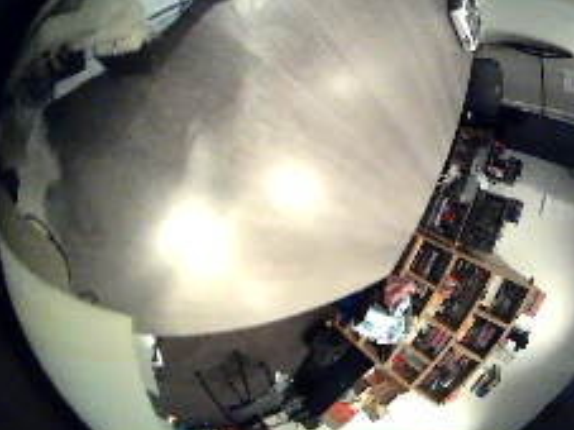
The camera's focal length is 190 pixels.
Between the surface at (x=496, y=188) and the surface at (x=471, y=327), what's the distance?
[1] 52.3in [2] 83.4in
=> 1
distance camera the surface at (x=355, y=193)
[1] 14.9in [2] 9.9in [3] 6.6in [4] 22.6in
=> 2
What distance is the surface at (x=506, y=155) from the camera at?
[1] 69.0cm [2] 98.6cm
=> 2
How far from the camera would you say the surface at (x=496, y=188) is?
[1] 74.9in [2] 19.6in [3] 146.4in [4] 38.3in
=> 4
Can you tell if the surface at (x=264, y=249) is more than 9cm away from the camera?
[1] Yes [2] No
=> 1
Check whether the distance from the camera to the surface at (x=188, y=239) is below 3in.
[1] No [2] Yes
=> 1
